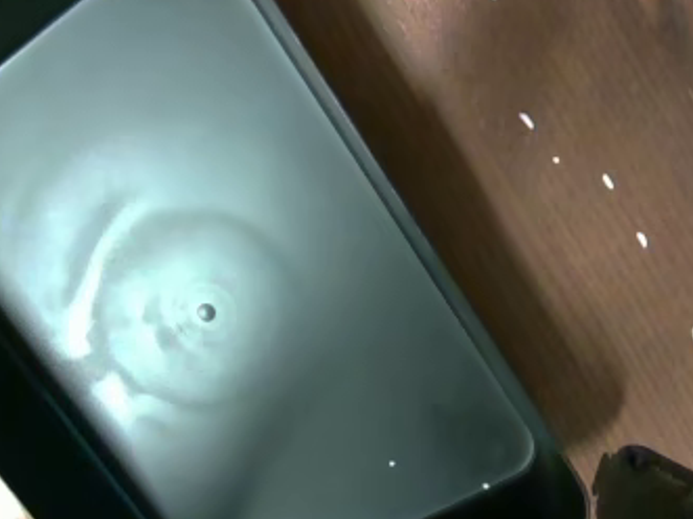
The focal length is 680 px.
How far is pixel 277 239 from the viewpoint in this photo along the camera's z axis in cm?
26.1

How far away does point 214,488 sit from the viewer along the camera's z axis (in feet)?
0.96

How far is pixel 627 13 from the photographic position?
0.24 meters

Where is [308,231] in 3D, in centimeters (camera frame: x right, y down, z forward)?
(-1.5, -1.1, 26.0)

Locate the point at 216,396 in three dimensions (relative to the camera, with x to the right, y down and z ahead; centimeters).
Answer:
(-5.5, 5.7, 28.1)

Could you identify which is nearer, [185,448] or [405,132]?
[405,132]

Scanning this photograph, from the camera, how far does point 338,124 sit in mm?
247

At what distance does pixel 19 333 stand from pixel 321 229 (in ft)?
0.45

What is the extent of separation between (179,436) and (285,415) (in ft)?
0.16

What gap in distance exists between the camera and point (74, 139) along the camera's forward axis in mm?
253

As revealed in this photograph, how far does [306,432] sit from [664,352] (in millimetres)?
142

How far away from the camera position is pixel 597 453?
28.4 cm

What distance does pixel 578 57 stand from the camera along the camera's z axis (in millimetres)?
243

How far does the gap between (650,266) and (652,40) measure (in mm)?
81

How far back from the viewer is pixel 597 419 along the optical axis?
0.28m

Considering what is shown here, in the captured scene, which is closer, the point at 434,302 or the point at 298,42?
the point at 298,42

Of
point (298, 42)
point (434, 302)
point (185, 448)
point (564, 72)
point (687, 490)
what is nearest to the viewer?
point (687, 490)

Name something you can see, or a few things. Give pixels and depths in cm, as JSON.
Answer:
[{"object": "black tray", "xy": [187, 287], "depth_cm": 26.8}]
